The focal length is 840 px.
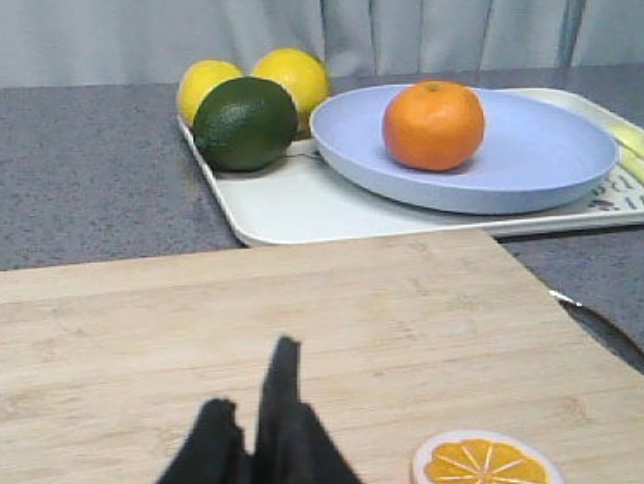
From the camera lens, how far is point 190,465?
95mm

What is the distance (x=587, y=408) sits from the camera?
38.3cm

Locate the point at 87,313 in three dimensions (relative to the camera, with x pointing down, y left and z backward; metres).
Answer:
(0.036, 0.119, -0.421)

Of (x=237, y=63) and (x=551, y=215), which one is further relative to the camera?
(x=237, y=63)

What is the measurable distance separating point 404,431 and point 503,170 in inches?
13.99

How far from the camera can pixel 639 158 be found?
2.302 ft

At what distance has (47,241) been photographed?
1.714ft

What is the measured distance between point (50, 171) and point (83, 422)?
318 mm

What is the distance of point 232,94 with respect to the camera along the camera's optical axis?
0.607 meters

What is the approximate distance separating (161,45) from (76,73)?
0.085 meters

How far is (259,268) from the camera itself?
1.557 feet

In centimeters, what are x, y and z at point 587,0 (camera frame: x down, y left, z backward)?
(-25.6, -28.1, -93.7)

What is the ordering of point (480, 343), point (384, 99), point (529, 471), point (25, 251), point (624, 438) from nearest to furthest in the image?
point (529, 471) → point (624, 438) → point (480, 343) → point (25, 251) → point (384, 99)

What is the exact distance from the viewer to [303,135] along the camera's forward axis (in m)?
0.702

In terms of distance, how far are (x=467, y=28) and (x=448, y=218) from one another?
388mm

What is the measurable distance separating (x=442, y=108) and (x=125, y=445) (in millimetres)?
360

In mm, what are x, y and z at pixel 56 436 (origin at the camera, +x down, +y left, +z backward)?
(79, 108, -337)

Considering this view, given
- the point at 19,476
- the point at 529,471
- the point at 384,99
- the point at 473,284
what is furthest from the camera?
the point at 384,99

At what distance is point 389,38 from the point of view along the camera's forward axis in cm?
88.4

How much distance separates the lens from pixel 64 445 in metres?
0.333

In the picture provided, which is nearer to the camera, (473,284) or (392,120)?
(473,284)

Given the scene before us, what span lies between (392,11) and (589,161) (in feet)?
1.012

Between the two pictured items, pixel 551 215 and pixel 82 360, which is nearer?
pixel 82 360
